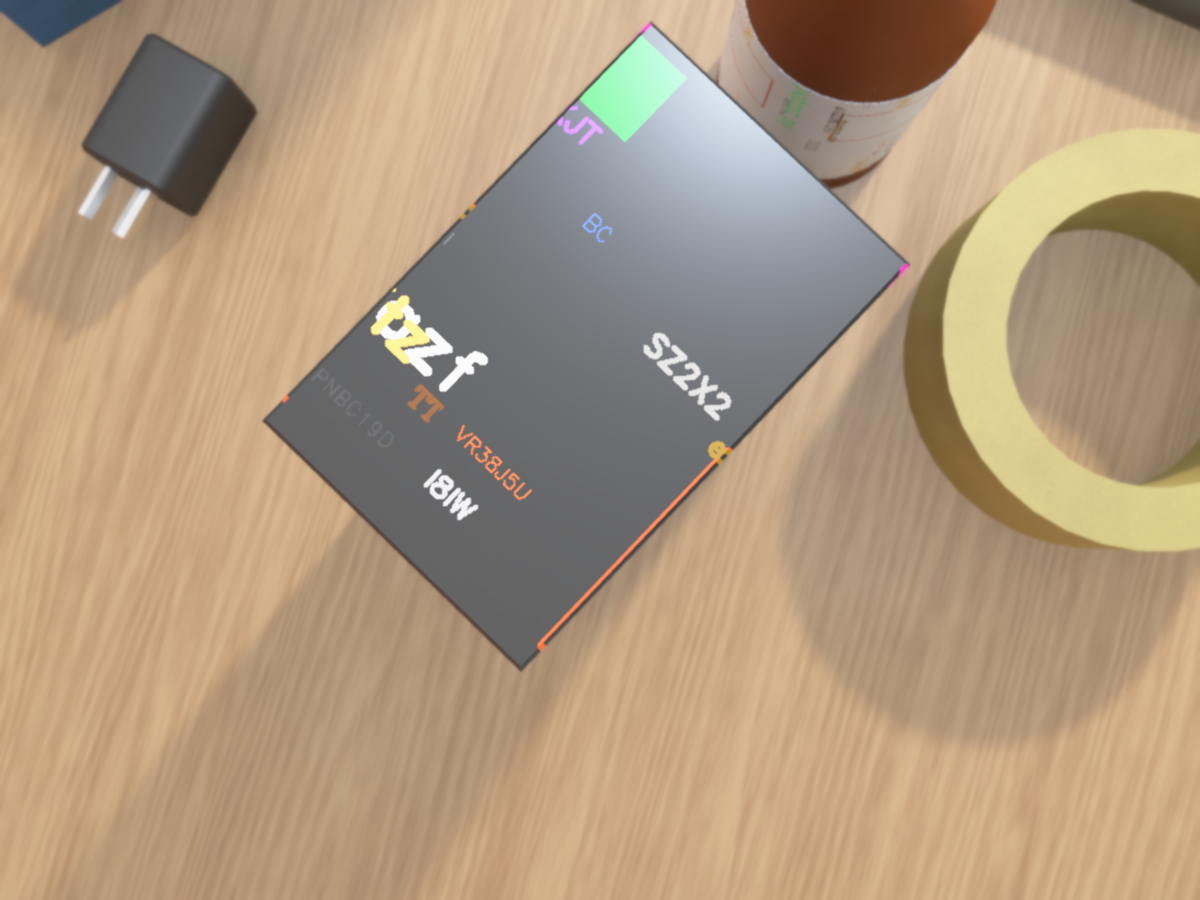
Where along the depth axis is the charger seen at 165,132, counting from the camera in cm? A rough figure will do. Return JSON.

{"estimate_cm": 38}

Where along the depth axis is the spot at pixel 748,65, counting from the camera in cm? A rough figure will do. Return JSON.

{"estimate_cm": 34}

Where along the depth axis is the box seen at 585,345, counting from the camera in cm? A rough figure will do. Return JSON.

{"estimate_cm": 24}

